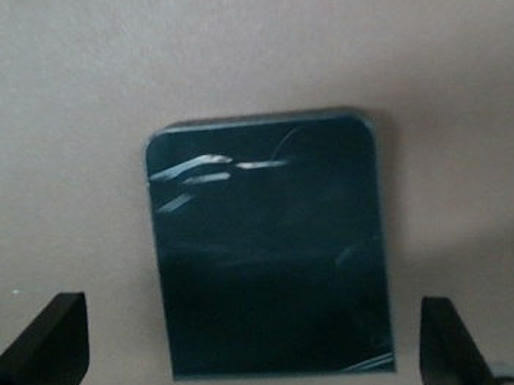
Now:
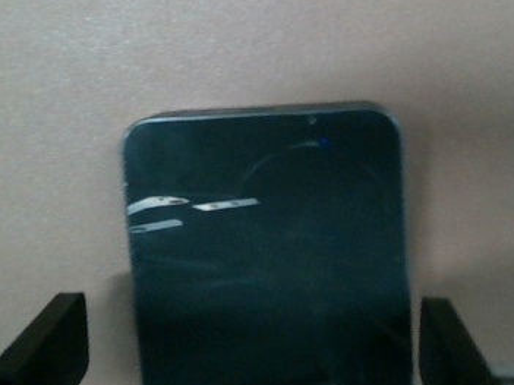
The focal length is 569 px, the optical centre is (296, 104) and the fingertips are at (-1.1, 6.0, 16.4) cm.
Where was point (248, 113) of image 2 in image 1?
[247, 121]
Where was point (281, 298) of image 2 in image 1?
[281, 274]
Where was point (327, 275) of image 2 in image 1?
[317, 255]
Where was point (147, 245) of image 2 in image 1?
[168, 231]
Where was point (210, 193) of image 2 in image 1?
[218, 189]
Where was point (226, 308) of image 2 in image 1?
[236, 283]
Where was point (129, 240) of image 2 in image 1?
[153, 228]
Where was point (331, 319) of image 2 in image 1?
[323, 290]
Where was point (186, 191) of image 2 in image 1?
[199, 187]
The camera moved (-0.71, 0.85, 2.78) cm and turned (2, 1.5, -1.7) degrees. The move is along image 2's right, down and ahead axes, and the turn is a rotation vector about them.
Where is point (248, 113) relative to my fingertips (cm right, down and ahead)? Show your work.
Match in image 1: (247, 121)
Lens distortion: small
Without the rotation = (247, 121) rotated by (-2, -1.5, 1.7) degrees = (231, 139)
Shift in y = 139 − 113 = 26 px
Pixels from centre = 139 − 104 = 35 px
Depth = (focal length × move down − pixels from centre × move ahead) / shift = (569 × 0.85 − 35 × 2.78) / 26 = (483.65 − 97.3) / 26 = 386.35 / 26 = 14.9 cm
Right of the camera = (x − centre x) × depth / focal length = (248 − 296) × 14.9 / 569 = -1.3 cm
Down from the camera = (y − centre y) × depth / focal length = (113 − 104) × 14.9 / 569 = 0.2 cm
From the fingertips = (right, down, depth) − fingertips = (-1.3, 0.2, 14.9) − (-1.1, 6.0, 16.4) = (-0.2, -5.8, -1.5) cm
Between the fingers? no
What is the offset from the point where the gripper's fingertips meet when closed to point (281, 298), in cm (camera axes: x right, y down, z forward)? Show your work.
Match in image 1: (281, 274)
Lens distortion: small
Without the rotation = (281, 274) rotated by (-2, -1.5, 1.7) degrees = (260, 295)
Shift in x = 260 − 281 = -21 px
Pixels from centre = 260 − 296 = -36 px
Depth = (focal length × move right − pixels from centre × move ahead) / shift = (569 × (-0.71) − (-36) × 2.78) / (-21) = (-403.99 − (-100.08)) / (-21) = -303.91 / (-21) = 14.5 cm
Right of the camera = (x − centre x) × depth / focal length = (281 − 296) × 14.5 / 569 = -0.4 cm
Down from the camera = (y − centre y) × depth / focal length = (298 − 104) × 14.5 / 569 = 4.9 cm
From the fingertips = (right, down, depth) − fingertips = (-0.4, 4.9, 14.5) − (-1.1, 6.0, 16.4) = (0.7, -1.1, -1.9) cm
Between the fingers? maybe
